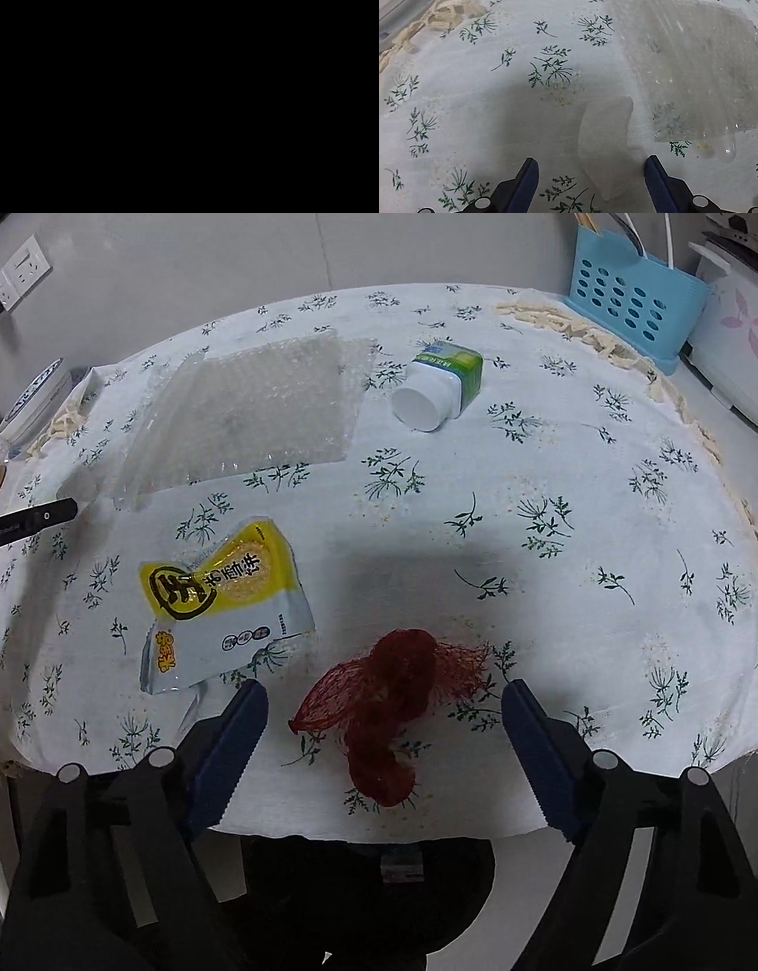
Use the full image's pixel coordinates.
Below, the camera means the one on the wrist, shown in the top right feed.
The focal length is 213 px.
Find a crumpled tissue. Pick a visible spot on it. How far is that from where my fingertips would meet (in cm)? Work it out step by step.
Where the fingertips would meet: at (590, 166), depth ≈ 13.1 cm
Crumpled tissue: at (605, 146), depth ≈ 14.9 cm
Ahead = object depth - fingertip depth = 14.9 - 13.1 = 1.8 cm
Right of the fingertips ≈ 1.1 cm
Down from the fingertips ≈ -0.9 cm
Distance = √(ahead² + right² + down²) = √(1.8² + 1.1² + (-0.9)²) = 2.3 cm
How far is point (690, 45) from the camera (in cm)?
19.9
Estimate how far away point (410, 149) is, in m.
0.130
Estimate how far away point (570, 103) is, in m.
0.161
